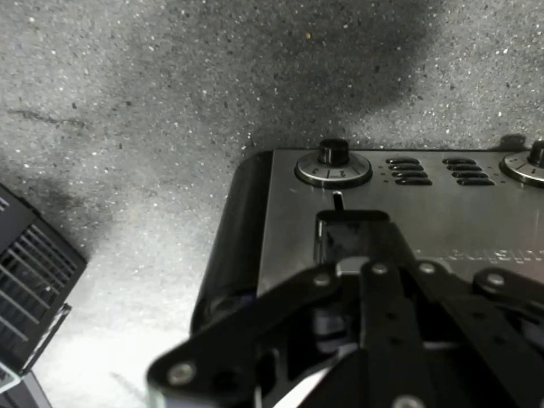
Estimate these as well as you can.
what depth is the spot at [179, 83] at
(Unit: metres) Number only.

0.289

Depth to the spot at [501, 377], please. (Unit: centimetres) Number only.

7.4

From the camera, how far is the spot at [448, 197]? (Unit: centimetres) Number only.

24.8

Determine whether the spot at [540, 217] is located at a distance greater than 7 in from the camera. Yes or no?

Yes.

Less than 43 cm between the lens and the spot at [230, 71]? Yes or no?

Yes.

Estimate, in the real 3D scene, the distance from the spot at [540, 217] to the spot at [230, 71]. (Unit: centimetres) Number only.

21.2

